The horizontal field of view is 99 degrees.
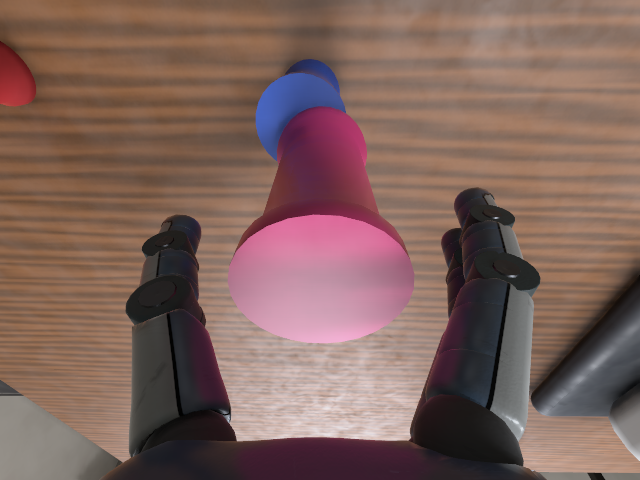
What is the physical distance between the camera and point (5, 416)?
7.622 feet

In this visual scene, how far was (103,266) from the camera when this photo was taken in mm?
443

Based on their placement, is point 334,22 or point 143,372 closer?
point 143,372

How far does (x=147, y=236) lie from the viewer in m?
0.41

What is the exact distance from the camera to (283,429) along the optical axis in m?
0.84

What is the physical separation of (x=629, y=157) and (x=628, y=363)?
404mm

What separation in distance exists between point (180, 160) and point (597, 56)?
0.45m

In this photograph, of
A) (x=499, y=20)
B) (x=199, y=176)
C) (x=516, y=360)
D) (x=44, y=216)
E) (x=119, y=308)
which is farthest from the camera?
(x=119, y=308)

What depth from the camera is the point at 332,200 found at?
80 millimetres

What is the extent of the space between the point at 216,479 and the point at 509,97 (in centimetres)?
37.7

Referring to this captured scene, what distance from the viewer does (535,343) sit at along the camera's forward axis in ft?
1.80

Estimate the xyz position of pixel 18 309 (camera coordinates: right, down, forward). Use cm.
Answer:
(-56.7, 13.1, 51.3)

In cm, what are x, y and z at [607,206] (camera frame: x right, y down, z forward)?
(38.2, -4.5, 36.2)

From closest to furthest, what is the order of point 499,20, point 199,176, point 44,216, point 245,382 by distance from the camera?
point 499,20 < point 199,176 < point 44,216 < point 245,382

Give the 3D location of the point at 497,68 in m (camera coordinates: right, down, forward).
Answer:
(0.177, -0.171, 0.272)

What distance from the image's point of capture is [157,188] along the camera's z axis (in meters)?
0.36

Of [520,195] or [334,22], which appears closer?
[334,22]

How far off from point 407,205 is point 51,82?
1.392 ft

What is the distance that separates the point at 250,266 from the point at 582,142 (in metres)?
0.41

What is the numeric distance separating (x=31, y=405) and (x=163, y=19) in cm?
381.5

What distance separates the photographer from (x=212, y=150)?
32.6 centimetres

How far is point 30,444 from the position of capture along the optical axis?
2511 millimetres

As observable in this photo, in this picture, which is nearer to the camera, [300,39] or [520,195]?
[300,39]
